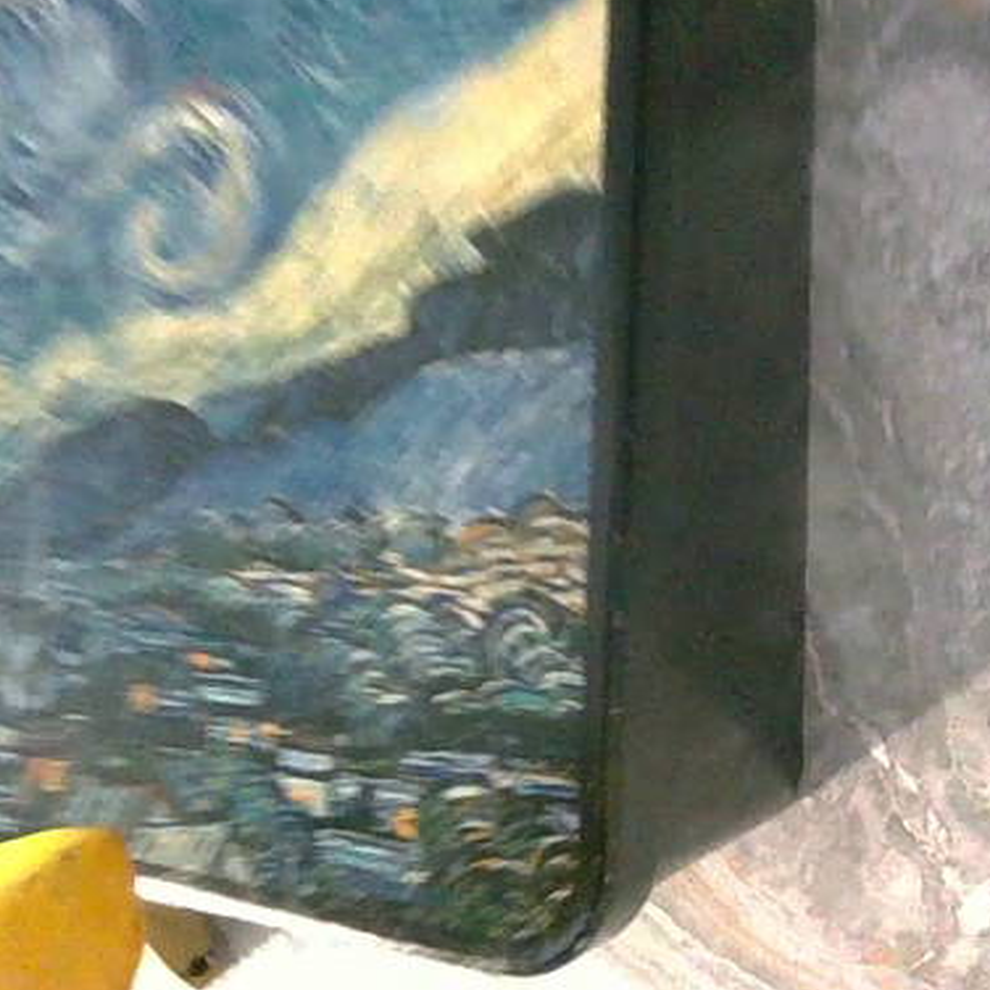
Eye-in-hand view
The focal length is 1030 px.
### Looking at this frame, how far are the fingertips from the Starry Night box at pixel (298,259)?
9.7 centimetres

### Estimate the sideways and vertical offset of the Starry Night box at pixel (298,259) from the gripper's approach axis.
4.8 centimetres to the left, 3.9 centimetres up

